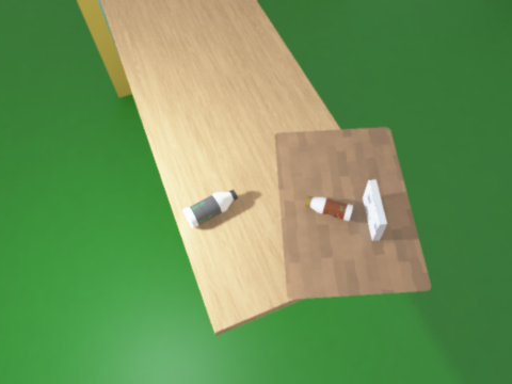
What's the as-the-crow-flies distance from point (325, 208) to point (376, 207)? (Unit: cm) about 13.4 centimeters
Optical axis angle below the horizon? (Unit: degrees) about 58°
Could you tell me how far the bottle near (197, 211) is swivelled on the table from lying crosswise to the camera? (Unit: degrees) about 31°
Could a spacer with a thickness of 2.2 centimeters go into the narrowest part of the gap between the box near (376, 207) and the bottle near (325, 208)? yes
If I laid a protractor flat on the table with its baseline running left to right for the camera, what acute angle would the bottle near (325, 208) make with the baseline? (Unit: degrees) about 20°
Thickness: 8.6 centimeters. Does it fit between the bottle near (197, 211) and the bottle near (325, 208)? yes
